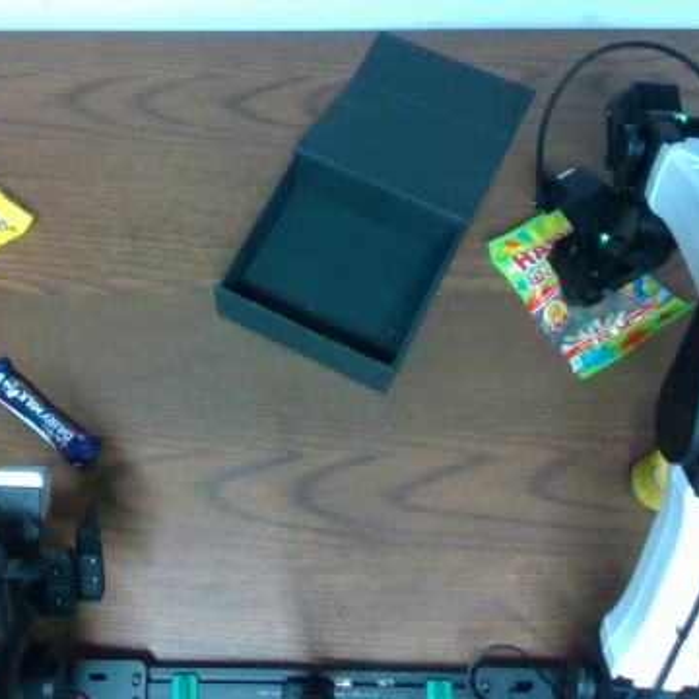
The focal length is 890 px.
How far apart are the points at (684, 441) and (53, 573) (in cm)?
46.9
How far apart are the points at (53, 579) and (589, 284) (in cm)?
55.0
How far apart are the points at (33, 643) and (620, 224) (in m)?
0.609
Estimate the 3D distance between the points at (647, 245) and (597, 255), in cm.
4.9
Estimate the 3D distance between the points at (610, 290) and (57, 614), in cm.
58.6
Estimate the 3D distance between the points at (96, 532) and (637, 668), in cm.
42.5
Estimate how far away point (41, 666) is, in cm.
69.6
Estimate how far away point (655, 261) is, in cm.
83.8
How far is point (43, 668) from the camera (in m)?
0.699
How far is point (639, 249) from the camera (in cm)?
79.5
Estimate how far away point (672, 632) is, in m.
0.625
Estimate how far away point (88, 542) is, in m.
0.722
